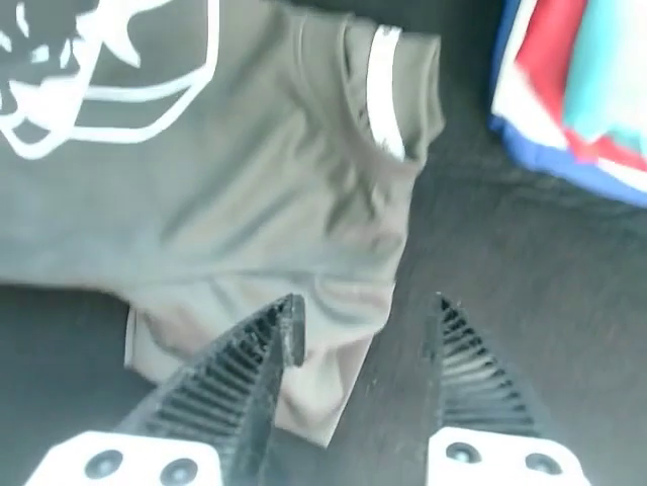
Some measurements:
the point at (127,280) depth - 221 millimeters
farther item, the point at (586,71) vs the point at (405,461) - the point at (405,461)
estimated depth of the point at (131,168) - 219 millimeters
